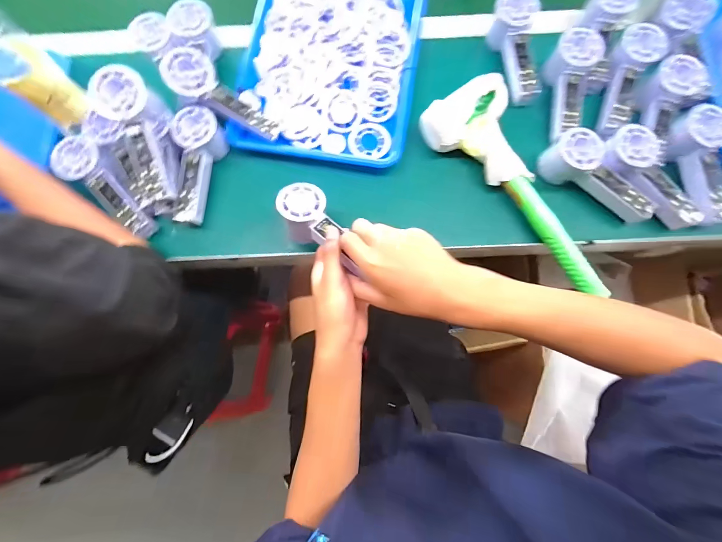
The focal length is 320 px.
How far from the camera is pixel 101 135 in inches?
16.82

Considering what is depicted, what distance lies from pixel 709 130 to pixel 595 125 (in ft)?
0.40

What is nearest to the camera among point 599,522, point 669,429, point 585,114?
point 599,522

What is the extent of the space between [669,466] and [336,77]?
21.92 inches

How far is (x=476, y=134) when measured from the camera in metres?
0.43

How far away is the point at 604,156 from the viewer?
409mm

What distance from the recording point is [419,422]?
0.48 meters

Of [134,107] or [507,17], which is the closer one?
[134,107]

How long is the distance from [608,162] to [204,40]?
590 millimetres

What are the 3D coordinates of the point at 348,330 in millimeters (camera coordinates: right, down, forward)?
(-13, 62, 333)

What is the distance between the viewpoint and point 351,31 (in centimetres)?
49.2

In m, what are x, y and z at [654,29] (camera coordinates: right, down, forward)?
(0.403, -0.331, 0.438)

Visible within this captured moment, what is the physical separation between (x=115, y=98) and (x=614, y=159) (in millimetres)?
620

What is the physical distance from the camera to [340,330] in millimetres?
328

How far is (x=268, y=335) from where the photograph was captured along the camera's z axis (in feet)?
3.33

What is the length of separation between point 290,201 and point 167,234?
0.654 feet

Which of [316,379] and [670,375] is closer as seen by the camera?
[670,375]

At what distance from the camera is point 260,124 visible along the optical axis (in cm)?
44.9

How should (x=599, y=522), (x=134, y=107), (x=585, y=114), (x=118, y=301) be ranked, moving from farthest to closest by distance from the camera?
(x=585, y=114), (x=134, y=107), (x=118, y=301), (x=599, y=522)

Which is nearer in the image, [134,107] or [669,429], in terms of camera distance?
[669,429]

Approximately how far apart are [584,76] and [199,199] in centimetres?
57.3

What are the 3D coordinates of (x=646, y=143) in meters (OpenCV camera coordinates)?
(0.372, -0.166, 0.415)

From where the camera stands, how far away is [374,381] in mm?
570
